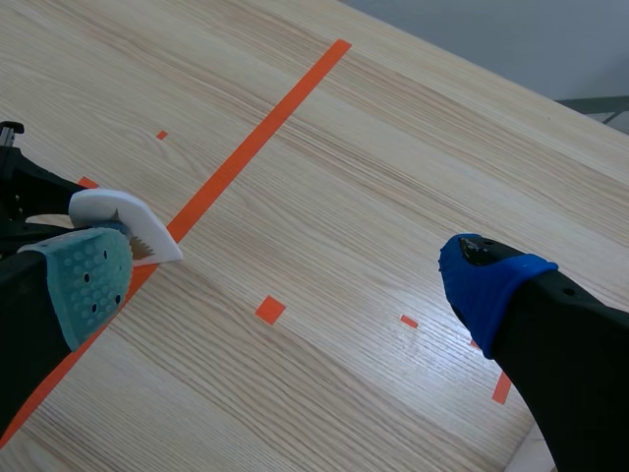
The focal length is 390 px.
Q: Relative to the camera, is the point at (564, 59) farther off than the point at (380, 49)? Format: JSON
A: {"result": true}
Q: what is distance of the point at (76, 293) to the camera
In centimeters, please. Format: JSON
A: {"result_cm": 9.0}
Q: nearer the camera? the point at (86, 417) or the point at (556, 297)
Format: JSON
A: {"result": "point at (556, 297)"}
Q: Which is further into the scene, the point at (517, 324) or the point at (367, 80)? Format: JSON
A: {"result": "point at (367, 80)"}
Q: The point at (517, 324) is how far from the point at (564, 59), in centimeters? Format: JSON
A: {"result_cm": 147.6}
